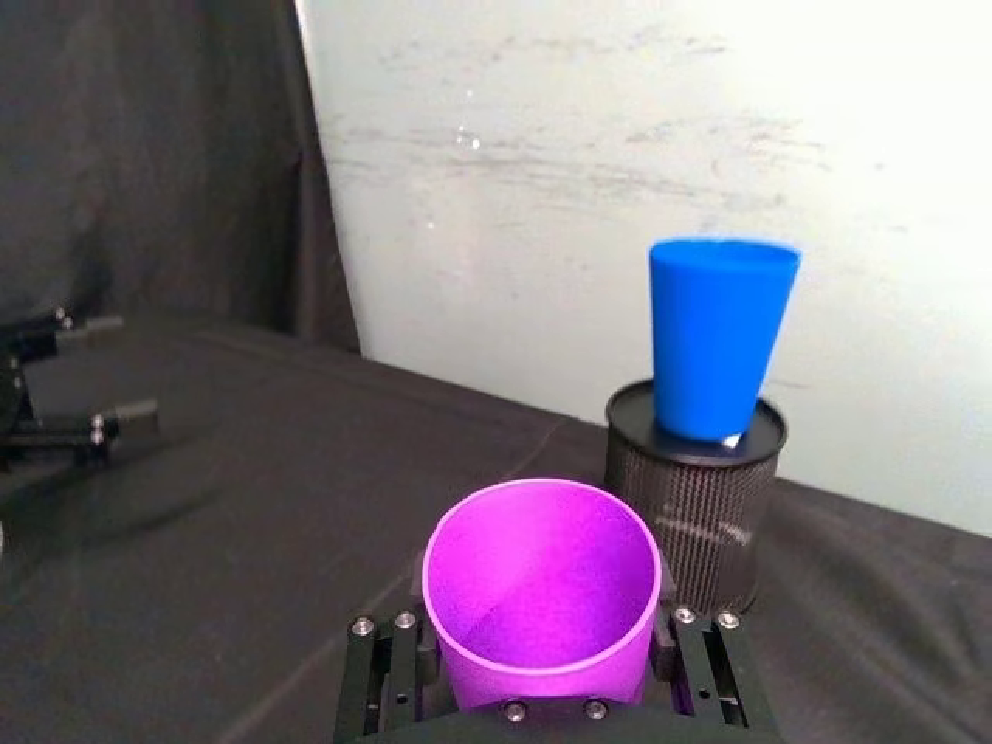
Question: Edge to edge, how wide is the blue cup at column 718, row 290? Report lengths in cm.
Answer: 5.0 cm

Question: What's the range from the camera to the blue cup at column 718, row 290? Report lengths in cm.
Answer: 24.3 cm

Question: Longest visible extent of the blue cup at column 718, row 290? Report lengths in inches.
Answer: 3.8 in

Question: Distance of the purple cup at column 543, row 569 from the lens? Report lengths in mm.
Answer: 167 mm

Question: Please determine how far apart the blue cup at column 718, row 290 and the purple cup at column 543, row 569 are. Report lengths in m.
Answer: 0.138 m

